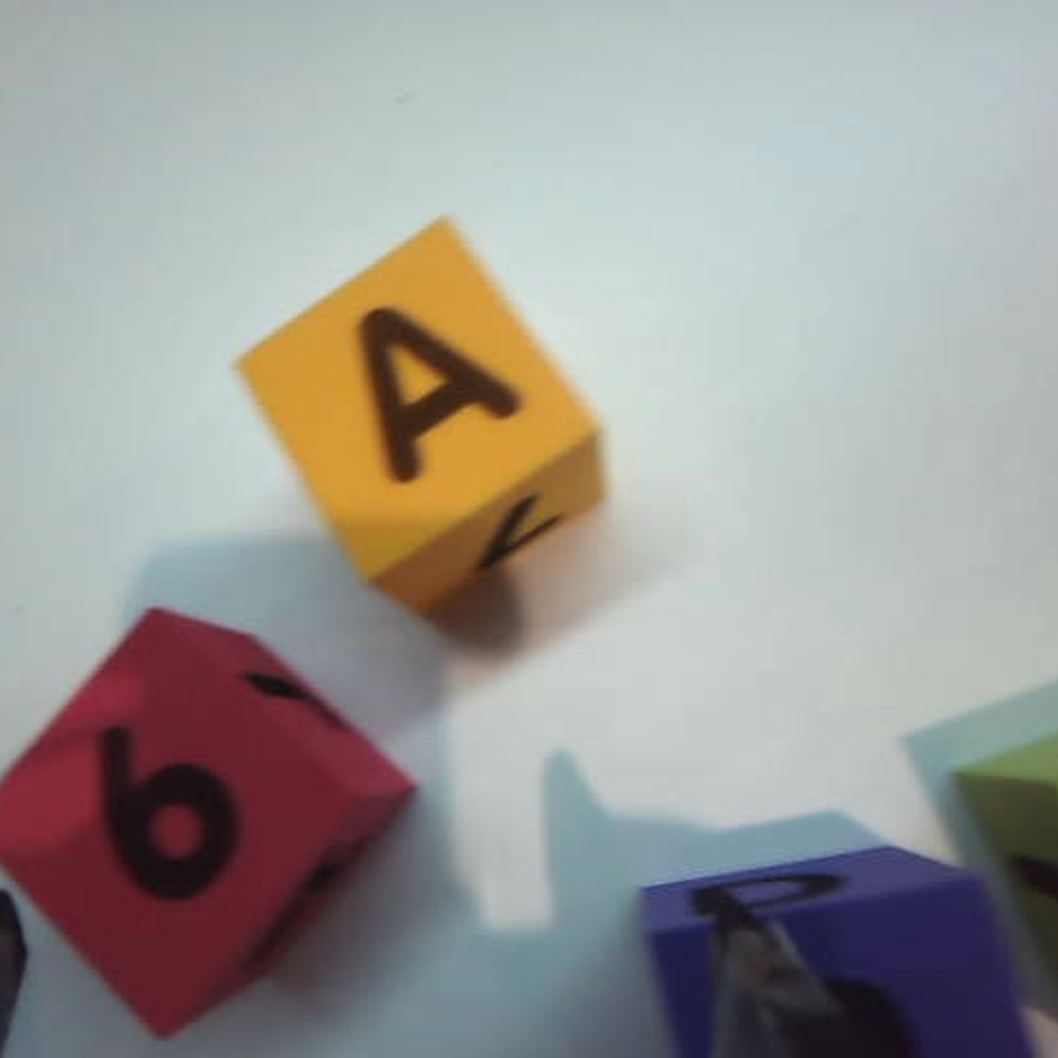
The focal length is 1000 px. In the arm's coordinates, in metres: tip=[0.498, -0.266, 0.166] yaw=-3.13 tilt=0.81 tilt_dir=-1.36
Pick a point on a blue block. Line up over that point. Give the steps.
Blue block: at (891, 924)
Going straight down, the gripper lands at: (523, 875)
Error right in the picture ≈ 0.061 m
Error up in the picture ≈ -0.003 m
Picture right, in the arm's axes = (cos(yaw), sin(yaw)) = (cos(-3.13), sin(-3.13)) = (-1.000, -0.012)
Picture up, in the arm's axes = (-sin(yaw), cos(yaw)) = (0.012, -1.000)
Move = error right × picture right + error up × picture up = 0.061 × (-1.000, -0.012) + (-0.003) × (0.012, -1.000) = (-0.061, 0.002) m
New position = tip + move = (0.498, -0.266) + (-0.061, 0.002) = (0.437, -0.264) m
Distance to move = √((-0.061)² + 0.002²) = 0.061 m
Already lined up (within 0.02 m)? 0.061 ≥ 0.02, so no
